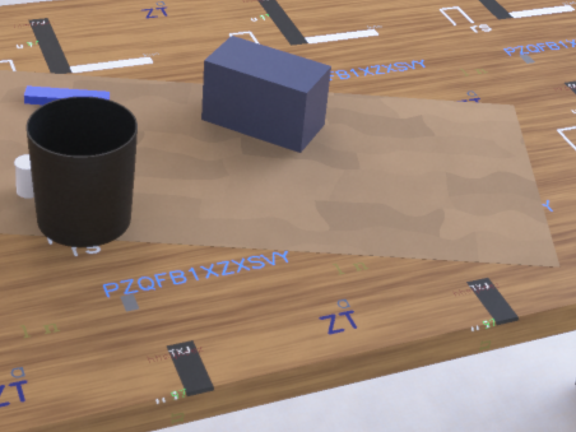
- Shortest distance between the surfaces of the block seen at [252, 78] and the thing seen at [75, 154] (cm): 13
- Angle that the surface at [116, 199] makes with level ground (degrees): 87
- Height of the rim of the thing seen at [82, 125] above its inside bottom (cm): 8
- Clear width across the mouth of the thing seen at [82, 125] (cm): 8
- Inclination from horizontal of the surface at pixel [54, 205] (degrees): 87
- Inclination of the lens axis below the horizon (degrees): 38
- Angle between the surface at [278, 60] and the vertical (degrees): 90
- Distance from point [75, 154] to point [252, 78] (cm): 17
